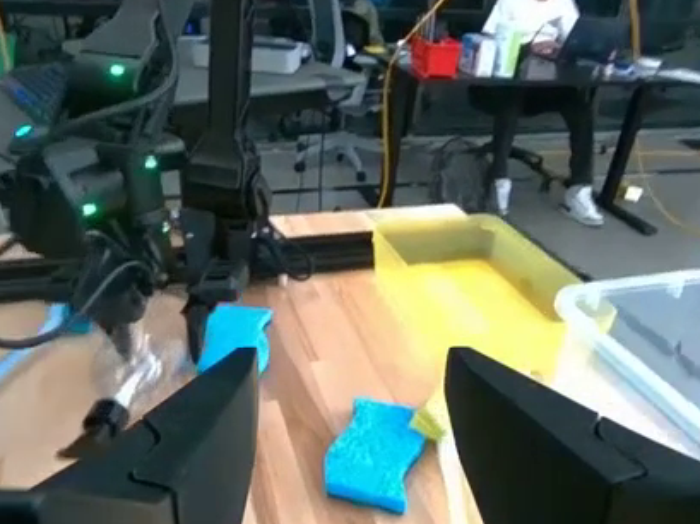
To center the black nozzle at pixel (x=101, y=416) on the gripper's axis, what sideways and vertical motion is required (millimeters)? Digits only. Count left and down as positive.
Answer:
+177, +208
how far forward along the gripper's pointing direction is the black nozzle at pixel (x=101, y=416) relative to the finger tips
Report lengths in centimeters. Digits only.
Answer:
27.7
